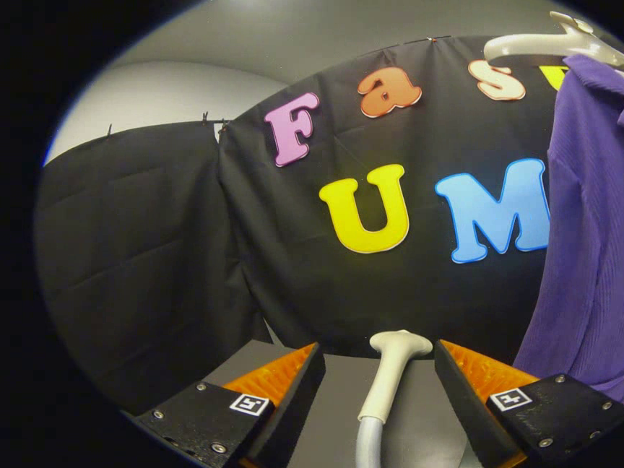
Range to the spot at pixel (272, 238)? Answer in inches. 37.0 inches from the camera.
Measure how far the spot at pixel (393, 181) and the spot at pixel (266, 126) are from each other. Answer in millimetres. 602 millimetres
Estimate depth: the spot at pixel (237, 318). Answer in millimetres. Roughly 948 millimetres from the viewpoint.
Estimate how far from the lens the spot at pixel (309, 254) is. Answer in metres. Depth: 0.879 metres.
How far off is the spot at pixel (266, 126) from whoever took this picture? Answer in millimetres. I'd say 897 millimetres.
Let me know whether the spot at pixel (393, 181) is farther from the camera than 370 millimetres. Yes.
